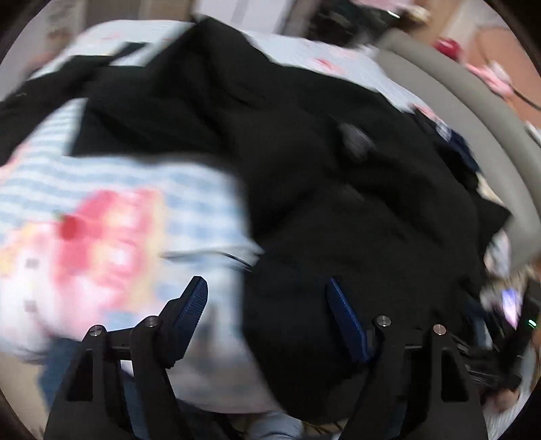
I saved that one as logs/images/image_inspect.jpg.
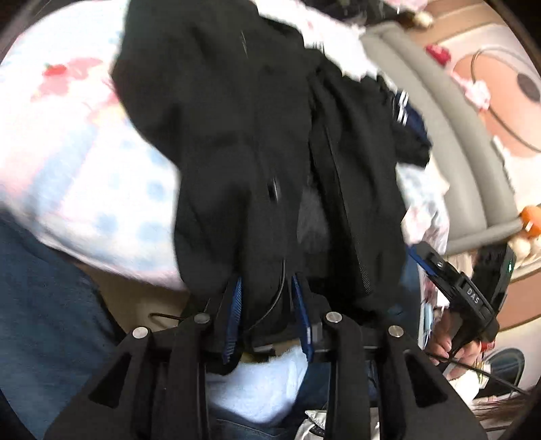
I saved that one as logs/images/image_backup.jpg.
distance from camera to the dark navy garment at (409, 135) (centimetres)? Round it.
42cm
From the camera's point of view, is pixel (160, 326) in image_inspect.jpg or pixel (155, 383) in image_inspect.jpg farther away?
pixel (160, 326) in image_inspect.jpg
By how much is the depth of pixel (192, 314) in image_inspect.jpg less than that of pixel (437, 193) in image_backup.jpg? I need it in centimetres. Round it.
44cm
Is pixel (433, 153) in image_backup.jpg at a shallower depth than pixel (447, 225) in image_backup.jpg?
no
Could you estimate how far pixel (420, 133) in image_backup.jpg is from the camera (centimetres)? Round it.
43cm
